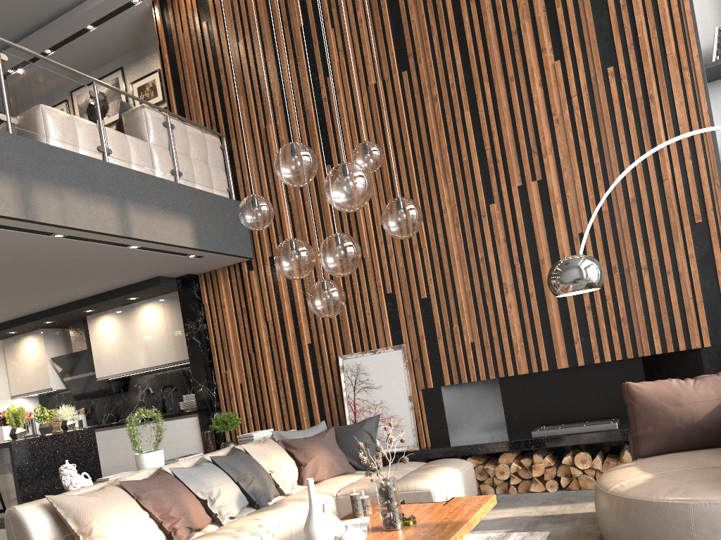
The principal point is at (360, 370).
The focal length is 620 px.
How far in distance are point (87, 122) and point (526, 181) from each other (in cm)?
362

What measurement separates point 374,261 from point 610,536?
3425mm

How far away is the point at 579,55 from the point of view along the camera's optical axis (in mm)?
5007

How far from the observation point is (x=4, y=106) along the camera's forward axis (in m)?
4.28

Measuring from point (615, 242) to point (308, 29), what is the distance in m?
3.66

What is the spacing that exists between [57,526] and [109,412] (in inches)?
200

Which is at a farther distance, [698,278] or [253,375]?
[253,375]

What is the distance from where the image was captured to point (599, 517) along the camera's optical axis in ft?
11.6

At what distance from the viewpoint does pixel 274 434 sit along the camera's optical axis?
18.4 ft

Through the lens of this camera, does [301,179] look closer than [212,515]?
Yes

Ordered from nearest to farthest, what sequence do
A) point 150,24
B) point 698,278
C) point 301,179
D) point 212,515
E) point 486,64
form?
point 301,179 → point 212,515 → point 698,278 → point 486,64 → point 150,24

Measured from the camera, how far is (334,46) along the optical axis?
5.98 m

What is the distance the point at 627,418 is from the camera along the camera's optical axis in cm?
546

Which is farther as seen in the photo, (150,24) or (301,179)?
(150,24)

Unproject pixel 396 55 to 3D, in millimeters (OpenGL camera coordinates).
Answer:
(330, 2929, -5723)

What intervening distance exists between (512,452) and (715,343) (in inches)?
70.5

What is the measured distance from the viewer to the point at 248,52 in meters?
6.41

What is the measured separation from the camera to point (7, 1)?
6.82 m

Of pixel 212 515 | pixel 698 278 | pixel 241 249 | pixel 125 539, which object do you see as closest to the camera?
pixel 125 539

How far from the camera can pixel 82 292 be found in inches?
269

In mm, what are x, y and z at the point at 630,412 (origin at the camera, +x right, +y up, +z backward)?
(1776, -278, -4053)

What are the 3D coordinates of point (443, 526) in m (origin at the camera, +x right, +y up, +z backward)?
(0.44, -0.83, -3.27)

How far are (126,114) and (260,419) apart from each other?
3188mm
